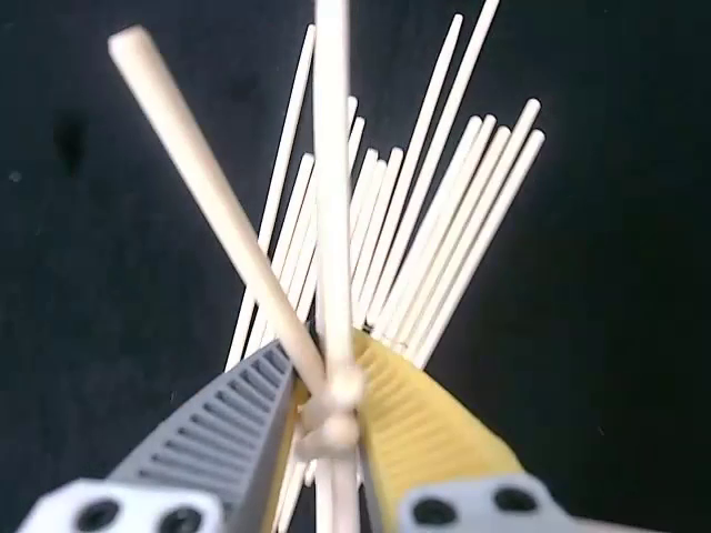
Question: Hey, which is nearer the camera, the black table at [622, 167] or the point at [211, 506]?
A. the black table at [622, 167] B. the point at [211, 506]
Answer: B.

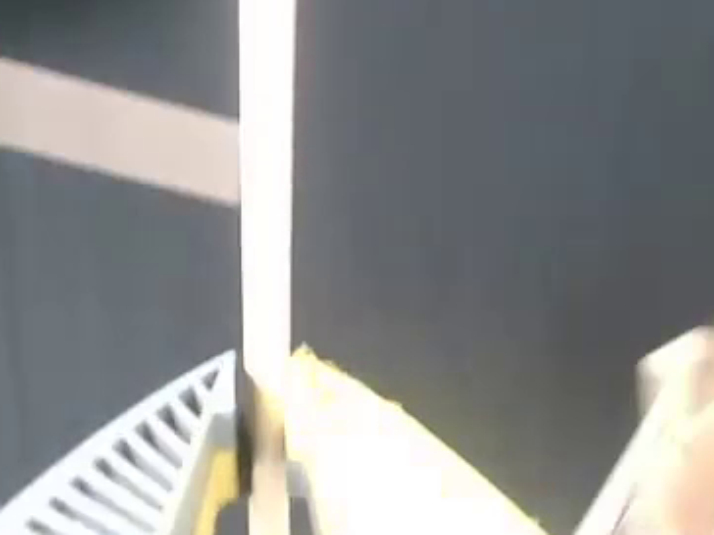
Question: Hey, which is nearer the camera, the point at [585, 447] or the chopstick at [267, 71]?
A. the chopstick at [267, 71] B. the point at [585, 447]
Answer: A.

